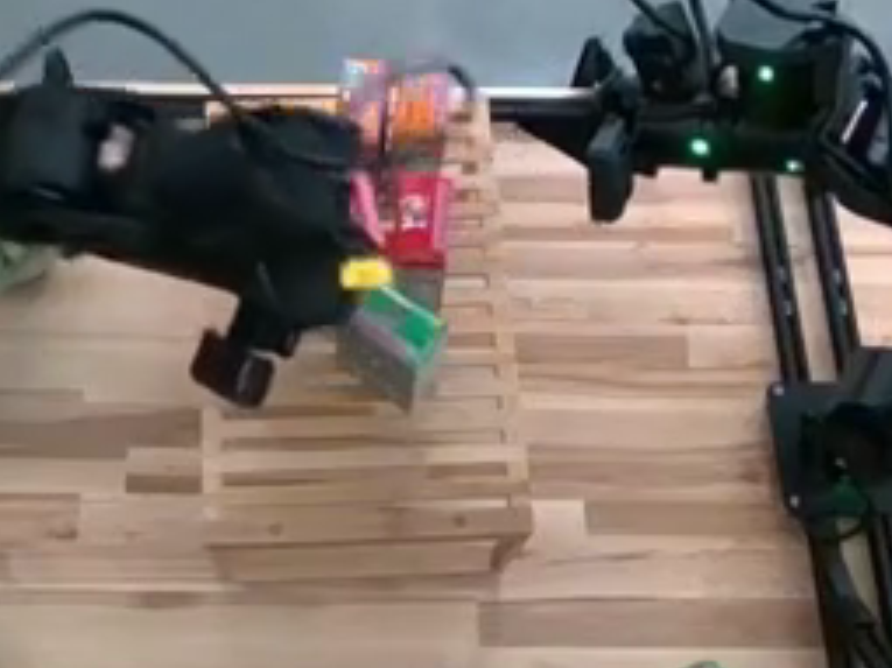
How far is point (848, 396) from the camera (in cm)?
91.2
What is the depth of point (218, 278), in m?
0.623
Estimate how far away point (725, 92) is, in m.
0.742
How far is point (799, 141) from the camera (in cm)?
71.4
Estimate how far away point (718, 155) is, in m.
0.742
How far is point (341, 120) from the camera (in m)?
0.649
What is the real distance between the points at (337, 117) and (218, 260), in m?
0.114
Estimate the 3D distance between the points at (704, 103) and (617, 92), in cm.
7.5
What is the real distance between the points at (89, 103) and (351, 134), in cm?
16.3
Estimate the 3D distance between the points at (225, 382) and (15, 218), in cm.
18.3
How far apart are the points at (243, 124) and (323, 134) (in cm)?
13.2
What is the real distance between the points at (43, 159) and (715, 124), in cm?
44.4
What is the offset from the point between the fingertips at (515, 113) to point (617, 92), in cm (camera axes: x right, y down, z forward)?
6.6, -1.0, -3.3
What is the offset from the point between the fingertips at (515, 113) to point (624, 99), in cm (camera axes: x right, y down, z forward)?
7.1, -0.5, -3.2
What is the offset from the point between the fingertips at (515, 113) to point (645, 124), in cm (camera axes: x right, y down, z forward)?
7.6, 1.7, -6.8
